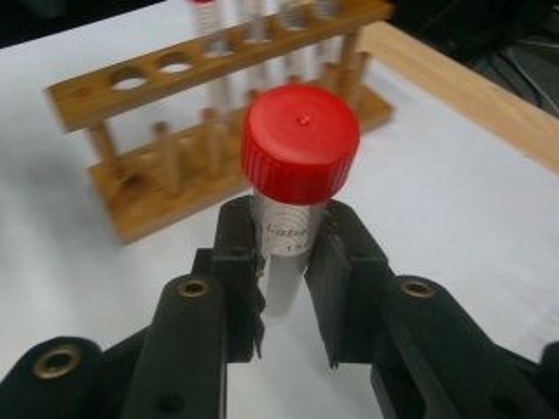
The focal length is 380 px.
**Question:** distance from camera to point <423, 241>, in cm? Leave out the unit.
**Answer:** 26.2

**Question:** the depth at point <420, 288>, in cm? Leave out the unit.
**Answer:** 7.3

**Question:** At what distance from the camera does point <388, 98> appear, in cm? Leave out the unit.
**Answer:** 35.4

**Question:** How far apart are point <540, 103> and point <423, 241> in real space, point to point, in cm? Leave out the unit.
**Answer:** 143.1

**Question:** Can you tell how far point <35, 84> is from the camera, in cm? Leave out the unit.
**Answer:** 34.0

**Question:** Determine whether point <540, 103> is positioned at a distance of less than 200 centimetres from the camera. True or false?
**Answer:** True

